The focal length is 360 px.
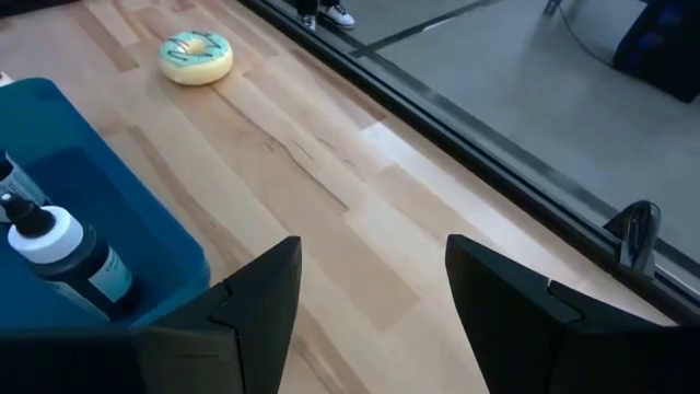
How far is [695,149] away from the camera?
1.723m

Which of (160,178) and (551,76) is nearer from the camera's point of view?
(160,178)

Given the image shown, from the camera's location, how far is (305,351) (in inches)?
9.58

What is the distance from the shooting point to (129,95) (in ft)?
1.290

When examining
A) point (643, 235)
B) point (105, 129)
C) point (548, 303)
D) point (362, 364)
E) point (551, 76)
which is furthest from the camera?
point (551, 76)

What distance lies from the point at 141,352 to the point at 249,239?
268mm

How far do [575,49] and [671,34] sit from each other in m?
0.490

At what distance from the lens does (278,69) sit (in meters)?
0.443

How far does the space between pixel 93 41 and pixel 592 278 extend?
0.617 meters

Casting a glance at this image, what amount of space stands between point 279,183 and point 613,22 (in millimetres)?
3068

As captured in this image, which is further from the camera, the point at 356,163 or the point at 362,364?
the point at 356,163

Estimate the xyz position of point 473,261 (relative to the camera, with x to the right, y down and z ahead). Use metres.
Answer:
(0.031, 0.017, 0.089)

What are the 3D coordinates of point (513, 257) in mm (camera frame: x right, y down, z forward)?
(140, 54, 301)

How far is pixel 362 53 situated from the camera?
2049 millimetres

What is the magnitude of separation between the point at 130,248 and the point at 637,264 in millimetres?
399

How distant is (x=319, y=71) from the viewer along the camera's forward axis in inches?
17.53

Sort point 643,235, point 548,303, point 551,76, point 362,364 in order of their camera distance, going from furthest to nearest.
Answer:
point 551,76, point 643,235, point 362,364, point 548,303

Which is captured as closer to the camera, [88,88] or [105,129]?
[105,129]

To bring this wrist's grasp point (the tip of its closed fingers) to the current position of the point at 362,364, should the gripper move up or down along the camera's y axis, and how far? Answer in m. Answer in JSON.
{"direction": "down", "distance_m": 0.098}

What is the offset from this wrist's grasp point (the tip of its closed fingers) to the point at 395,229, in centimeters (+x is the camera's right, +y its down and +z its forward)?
(3.0, 1.2, 20.1)

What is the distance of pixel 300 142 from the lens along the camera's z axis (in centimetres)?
36.7

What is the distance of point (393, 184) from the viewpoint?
0.341 metres

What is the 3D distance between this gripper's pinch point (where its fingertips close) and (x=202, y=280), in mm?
141

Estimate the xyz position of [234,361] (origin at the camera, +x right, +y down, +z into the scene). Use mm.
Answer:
(-18, 27, 56)

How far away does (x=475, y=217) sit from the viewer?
0.324m

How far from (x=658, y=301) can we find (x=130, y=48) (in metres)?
0.612

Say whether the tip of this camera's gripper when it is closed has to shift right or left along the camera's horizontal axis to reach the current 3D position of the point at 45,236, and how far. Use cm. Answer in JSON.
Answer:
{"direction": "left", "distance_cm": 16.2}
